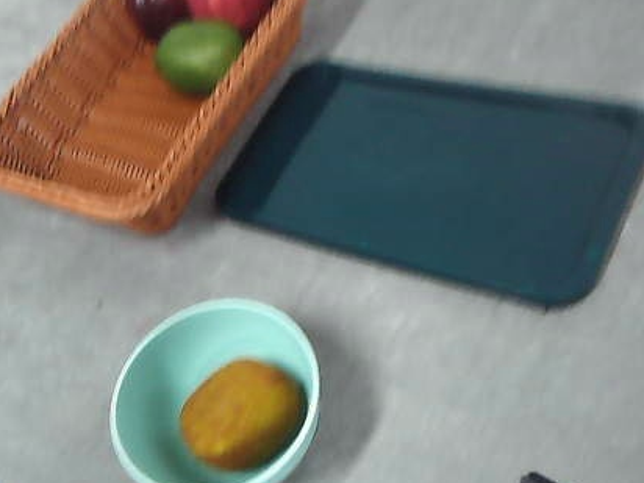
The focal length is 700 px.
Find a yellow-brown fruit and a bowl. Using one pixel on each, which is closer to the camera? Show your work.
Yellow-brown fruit: at (243, 411), depth ≈ 39.5 cm
Bowl: at (155, 379), depth ≈ 43.9 cm
Comparison: 39.5 < 43.9
Answer: yellow-brown fruit
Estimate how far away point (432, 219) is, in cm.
46.0
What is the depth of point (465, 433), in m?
0.390
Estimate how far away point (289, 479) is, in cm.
40.8
